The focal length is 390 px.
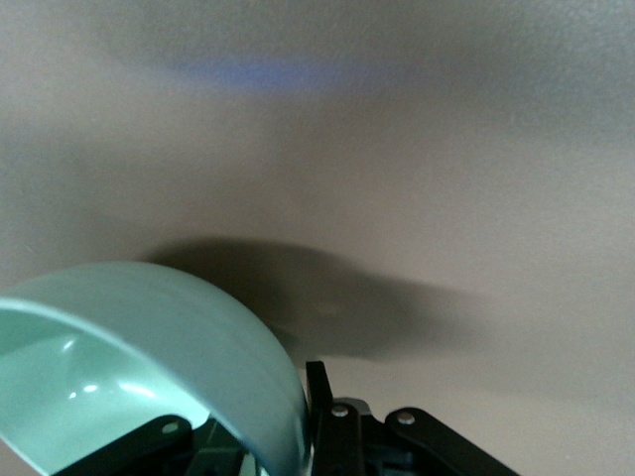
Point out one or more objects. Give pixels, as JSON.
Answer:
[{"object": "green bowl", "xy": [149, 366]}]

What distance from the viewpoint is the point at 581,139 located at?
3.69 inches

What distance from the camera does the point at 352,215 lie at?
12.0 centimetres

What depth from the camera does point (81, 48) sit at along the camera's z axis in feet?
0.35

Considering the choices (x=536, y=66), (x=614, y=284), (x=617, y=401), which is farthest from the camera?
(x=617, y=401)

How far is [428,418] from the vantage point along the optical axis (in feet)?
0.37

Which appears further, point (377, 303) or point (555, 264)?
point (377, 303)

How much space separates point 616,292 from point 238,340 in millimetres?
114

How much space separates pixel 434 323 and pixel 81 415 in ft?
0.50

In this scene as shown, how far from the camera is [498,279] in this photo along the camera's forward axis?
0.12m

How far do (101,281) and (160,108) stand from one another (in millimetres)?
53

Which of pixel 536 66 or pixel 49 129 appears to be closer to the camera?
pixel 536 66

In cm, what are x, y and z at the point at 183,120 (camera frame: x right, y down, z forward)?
(-4.1, -3.6, 11.4)

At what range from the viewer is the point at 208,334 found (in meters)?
0.10

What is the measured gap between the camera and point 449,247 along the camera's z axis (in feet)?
0.39

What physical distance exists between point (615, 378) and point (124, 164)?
18.6 cm

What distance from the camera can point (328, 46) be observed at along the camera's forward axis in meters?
0.09

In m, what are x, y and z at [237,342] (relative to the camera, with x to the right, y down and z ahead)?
(-0.023, 0.029, 0.108)
